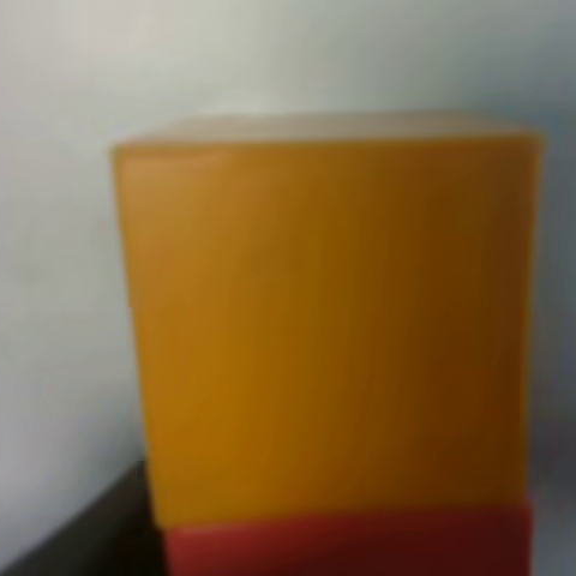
Query: camera to the red cube distance pls
Result: 8.1cm
Query: In which direction and by how much should the end effector translate sideways to align with the red cube?
Result: 0.7cm to the left
